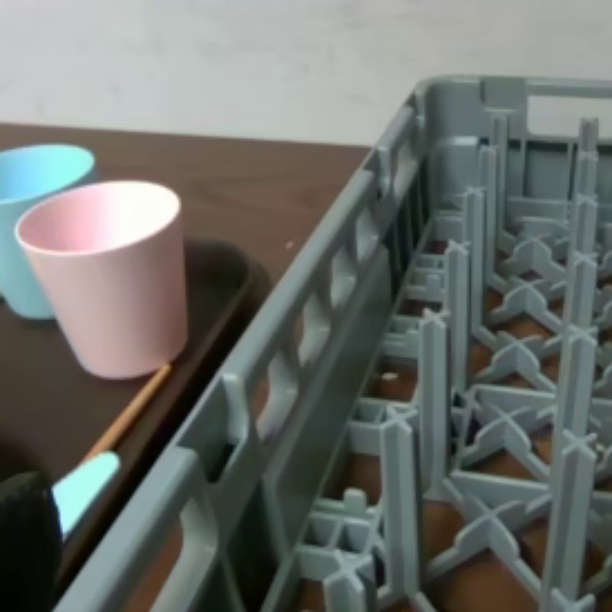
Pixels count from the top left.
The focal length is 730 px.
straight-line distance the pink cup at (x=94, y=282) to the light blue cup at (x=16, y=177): 5.3 inches.
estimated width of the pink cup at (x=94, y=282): 2.6 inches.
